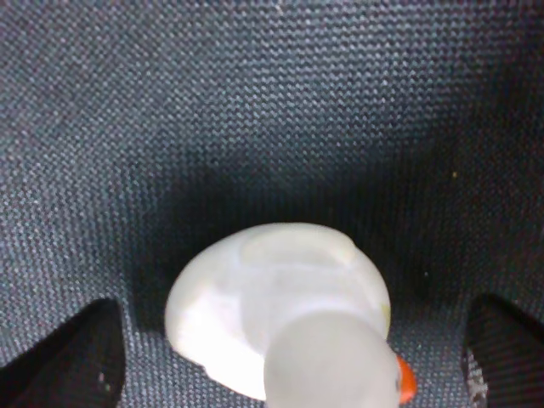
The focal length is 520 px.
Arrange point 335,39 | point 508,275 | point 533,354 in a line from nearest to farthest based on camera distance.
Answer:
point 533,354 < point 335,39 < point 508,275

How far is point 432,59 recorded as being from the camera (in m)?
0.111

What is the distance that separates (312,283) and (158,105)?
0.051 meters

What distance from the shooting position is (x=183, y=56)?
0.363 feet

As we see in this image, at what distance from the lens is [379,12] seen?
107 mm

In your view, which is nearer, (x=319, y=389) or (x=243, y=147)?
(x=319, y=389)

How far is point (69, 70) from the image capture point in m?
0.112

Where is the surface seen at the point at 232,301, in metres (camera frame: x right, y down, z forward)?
(-0.008, 0.021, 0.109)

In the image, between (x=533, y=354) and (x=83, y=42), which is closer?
(x=533, y=354)

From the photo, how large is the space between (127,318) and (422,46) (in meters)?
0.098

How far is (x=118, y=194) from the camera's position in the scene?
0.123 meters

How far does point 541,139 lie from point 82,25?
103mm

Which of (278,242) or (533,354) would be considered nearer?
(533,354)

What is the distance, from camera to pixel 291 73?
0.112m

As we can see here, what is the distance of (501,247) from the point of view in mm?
128

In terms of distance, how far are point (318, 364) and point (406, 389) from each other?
1.01 inches

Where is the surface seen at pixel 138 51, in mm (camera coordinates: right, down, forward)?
(-28, -32, 110)

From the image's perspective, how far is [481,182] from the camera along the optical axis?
0.400 ft

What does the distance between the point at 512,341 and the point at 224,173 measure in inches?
2.69

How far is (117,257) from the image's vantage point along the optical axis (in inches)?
5.13

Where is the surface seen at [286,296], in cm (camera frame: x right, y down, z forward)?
(0.3, 2.0, 10.8)

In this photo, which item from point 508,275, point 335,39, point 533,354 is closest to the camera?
point 533,354
